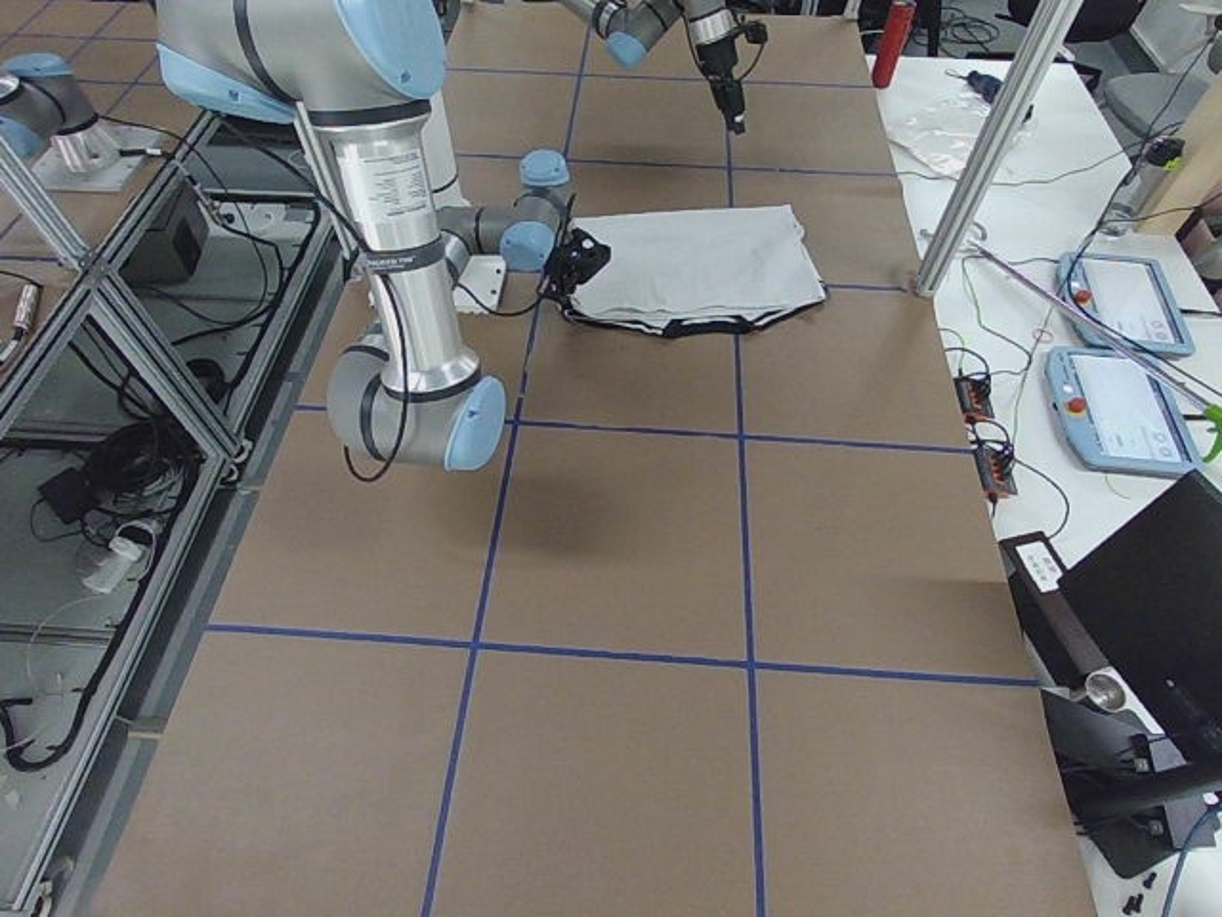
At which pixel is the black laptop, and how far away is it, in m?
(1150, 593), 0.870 m
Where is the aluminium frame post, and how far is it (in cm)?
(1051, 31), 101.3 cm
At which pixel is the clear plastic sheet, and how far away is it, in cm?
(944, 130), 197.2 cm
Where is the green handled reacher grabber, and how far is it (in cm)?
(1058, 304), 153.8 cm
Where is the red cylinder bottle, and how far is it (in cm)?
(896, 31), 197.6 cm
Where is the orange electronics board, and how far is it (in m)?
(974, 400), 1.381 m
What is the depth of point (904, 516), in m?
1.15
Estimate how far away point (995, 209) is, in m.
1.77
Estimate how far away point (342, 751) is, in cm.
93.8
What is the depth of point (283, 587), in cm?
107.2
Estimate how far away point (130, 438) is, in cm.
206.2
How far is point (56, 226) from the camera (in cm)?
144.0
